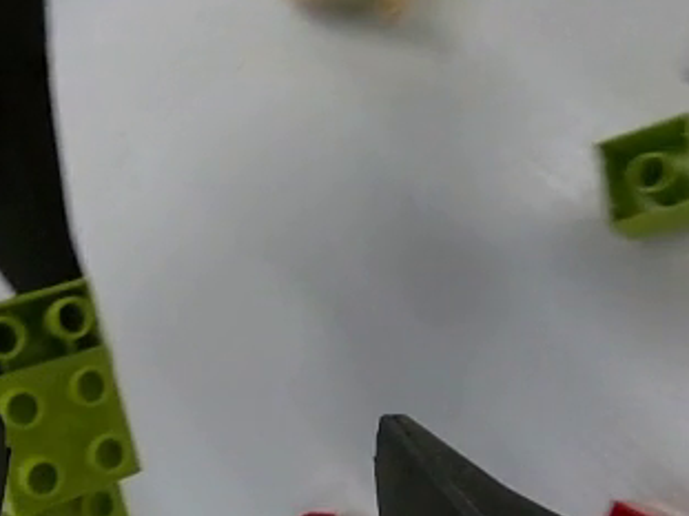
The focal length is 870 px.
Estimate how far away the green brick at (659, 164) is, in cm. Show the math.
Actual span ≈ 3.5 cm
Endpoints: (651, 127), (674, 231)
Span in the image = √((674 − 651)² + (231 − 127)²) = 107 px
Distance from the camera = focal length × actual span ÷ span in the image = 870 × 3.5 ÷ 107 = 28.5 cm
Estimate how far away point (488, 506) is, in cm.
9.8
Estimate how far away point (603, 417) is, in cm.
30.0
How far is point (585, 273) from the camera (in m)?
0.314
